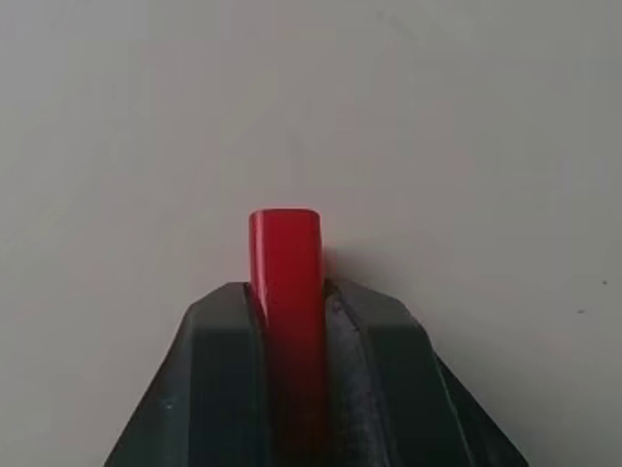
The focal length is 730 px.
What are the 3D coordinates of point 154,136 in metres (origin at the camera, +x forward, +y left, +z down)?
(0.117, 0.026, -0.016)

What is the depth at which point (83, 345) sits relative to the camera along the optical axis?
0.341ft

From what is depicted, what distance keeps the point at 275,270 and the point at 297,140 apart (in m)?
0.030

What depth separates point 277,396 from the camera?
0.089 meters

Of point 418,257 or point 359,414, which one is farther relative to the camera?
point 418,257

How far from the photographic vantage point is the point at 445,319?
0.347 feet

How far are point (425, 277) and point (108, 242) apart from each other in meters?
0.048

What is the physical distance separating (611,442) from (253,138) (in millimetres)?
67

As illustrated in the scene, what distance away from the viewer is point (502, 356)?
10.4cm

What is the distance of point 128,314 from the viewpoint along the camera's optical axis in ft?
0.346

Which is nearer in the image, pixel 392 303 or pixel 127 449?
pixel 127 449

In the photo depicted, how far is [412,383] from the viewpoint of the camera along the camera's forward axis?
7.2 centimetres

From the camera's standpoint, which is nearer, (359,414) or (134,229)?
(359,414)

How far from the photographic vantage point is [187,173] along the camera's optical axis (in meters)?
0.114

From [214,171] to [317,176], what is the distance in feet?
0.053

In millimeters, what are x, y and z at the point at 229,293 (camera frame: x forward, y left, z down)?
(90, 10, 8)

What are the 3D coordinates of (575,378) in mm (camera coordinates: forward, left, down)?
(103, -36, 20)

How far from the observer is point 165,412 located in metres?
0.068

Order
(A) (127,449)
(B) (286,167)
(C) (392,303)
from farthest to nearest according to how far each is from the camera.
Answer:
(B) (286,167), (C) (392,303), (A) (127,449)

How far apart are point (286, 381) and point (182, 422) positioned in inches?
0.99

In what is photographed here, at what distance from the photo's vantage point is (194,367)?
7.1 centimetres

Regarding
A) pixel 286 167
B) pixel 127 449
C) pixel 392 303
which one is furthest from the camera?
pixel 286 167

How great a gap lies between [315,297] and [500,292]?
0.030 m
